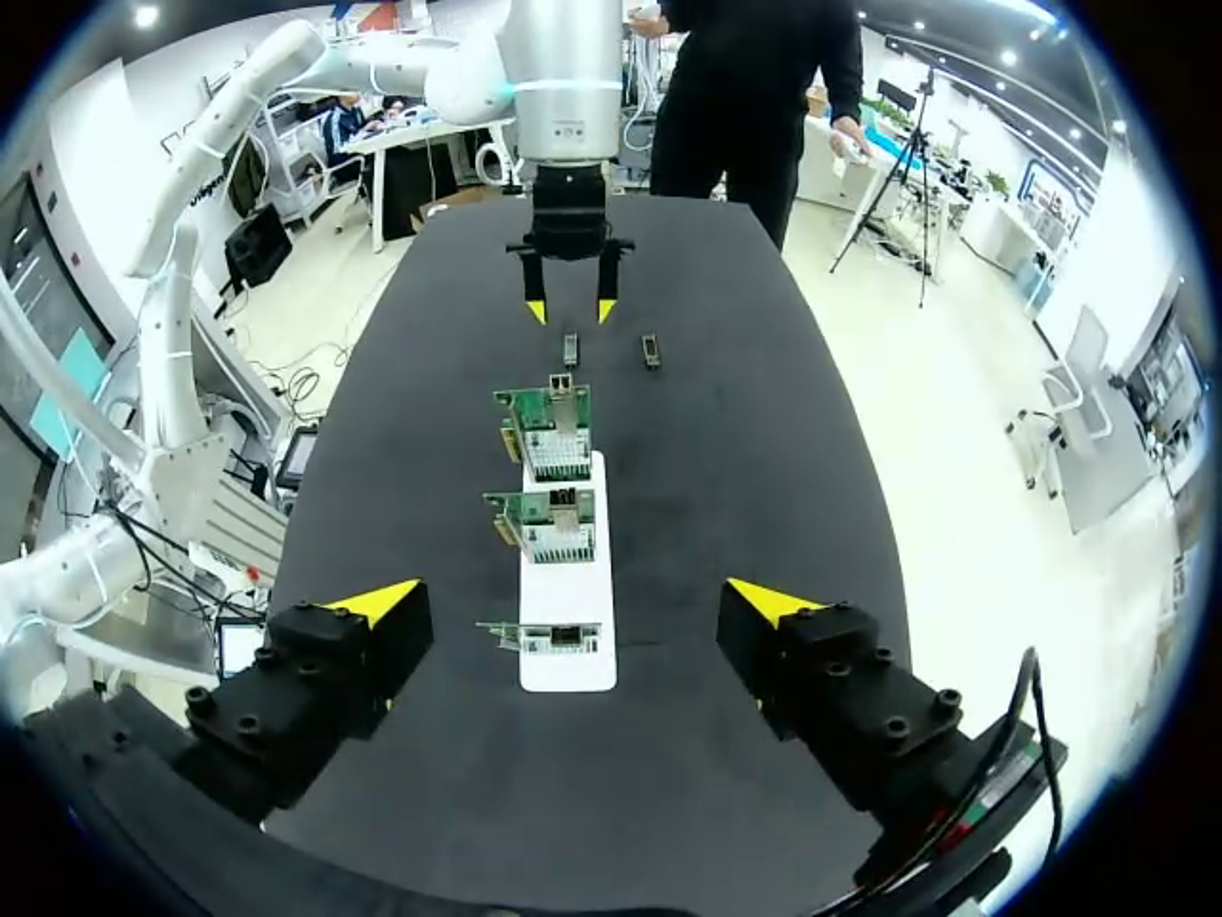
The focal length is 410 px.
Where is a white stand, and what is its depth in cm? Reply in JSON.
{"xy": [562, 593], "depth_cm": 33.5}
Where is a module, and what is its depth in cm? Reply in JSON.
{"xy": [548, 524], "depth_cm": 25.8}
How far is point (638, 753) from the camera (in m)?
0.26
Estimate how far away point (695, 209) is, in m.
0.67
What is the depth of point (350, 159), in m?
1.83
